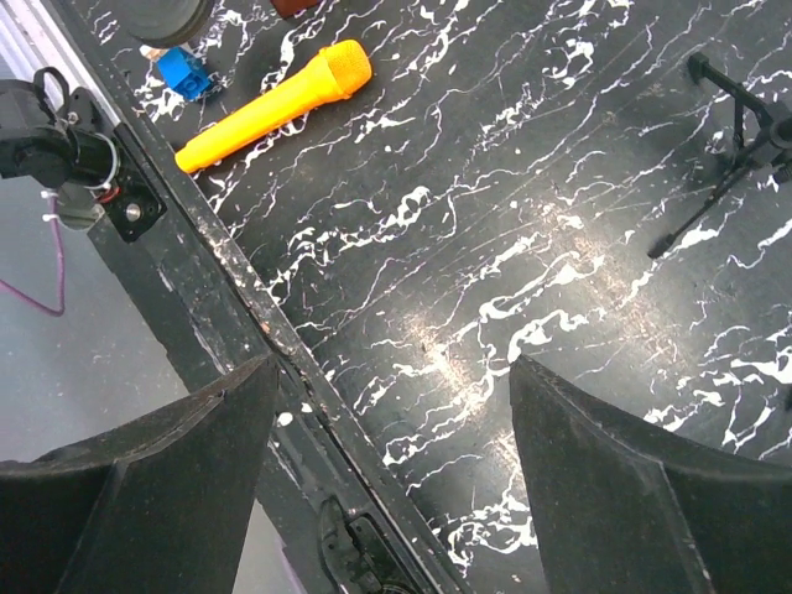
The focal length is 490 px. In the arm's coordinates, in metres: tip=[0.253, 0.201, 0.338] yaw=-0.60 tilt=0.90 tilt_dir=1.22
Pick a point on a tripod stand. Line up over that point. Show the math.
Tripod stand: pixel (771, 147)
Where the gripper would land: (493, 322)
Gap right in the picture ≈ 0.188 m
Gap up in the picture ≈ 0.120 m
Picture right, in the arm's axes = (cos(yaw), sin(yaw)) = (cos(-0.60), sin(-0.60)) = (0.825, -0.565)
Picture up, in the arm's axes = (-sin(yaw), cos(yaw)) = (0.565, 0.825)
Move = gap right · picture right + gap up · picture up = 0.188 · (0.825, -0.565) + 0.120 · (0.565, 0.825) = (0.223, -0.007) m
New position = tip + move = (0.253, 0.201) + (0.223, -0.007) = (0.476, 0.194) m
Length of the move = √(0.223² + (-0.007)²) = 0.223 m
Lined up before the move (within 0.02 m)? 0.223 ≥ 0.02, so no
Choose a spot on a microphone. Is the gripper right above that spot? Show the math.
Microphone: pixel (339, 71)
Where the gripper would land: (493, 322)
Gap right in the picture ≈ -0.137 m
Gap up in the picture ≈ 0.234 m
Picture right, in the arm's axes = (cos(yaw), sin(yaw)) = (cos(-0.60), sin(-0.60)) = (0.825, -0.565)
Picture up, in the arm's axes = (-sin(yaw), cos(yaw)) = (0.565, 0.825)
Move = gap right · picture right + gap up · picture up = -0.137 · (0.825, -0.565) + 0.234 · (0.565, 0.825) = (0.019, 0.270) m
New position = tip + move = (0.253, 0.201) + (0.019, 0.270) = (0.272, 0.471) m
Length of the move = √(0.019² + 0.270²) = 0.271 m
Lined up (within 0.02 m)? 0.271 ≥ 0.02, so no
